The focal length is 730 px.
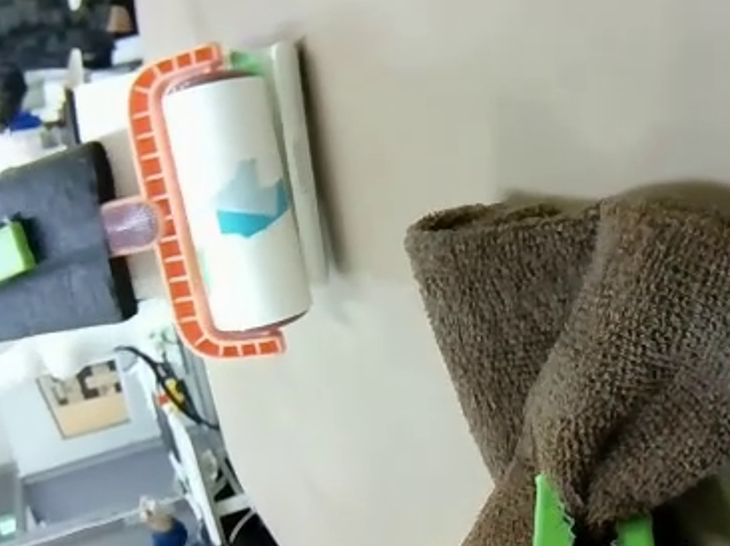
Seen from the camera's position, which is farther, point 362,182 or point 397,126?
point 362,182

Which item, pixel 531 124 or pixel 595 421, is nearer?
pixel 595 421

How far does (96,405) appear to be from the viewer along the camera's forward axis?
283.6cm

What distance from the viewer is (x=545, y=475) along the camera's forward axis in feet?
0.420

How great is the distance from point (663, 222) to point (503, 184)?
74 mm

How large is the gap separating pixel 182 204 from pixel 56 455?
570.8cm

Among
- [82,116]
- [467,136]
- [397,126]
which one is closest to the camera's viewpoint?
[467,136]

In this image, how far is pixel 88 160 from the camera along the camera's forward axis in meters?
0.291

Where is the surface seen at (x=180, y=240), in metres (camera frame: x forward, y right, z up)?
(0.293, -0.076, 0.014)

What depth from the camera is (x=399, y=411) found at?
290 mm

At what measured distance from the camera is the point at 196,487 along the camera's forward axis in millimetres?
2171

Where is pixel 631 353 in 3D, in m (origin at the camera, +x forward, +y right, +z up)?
(0.117, 0.045, -0.014)

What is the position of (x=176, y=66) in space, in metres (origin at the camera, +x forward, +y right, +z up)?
(0.277, -0.076, 0.082)

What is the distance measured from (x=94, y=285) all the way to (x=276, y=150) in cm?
10.0

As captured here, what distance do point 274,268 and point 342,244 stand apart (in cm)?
3.2

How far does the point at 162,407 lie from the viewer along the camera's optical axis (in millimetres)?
2347

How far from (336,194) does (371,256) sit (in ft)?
0.114

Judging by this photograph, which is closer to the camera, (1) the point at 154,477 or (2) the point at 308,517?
(2) the point at 308,517

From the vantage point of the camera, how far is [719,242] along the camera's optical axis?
0.106 m

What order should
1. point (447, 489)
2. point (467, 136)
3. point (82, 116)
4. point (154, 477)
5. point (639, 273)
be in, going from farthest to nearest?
point (154, 477), point (82, 116), point (447, 489), point (467, 136), point (639, 273)

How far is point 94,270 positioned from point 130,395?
108.77 inches

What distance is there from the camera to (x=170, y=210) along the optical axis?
0.955 feet

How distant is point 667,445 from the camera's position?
4.54 inches
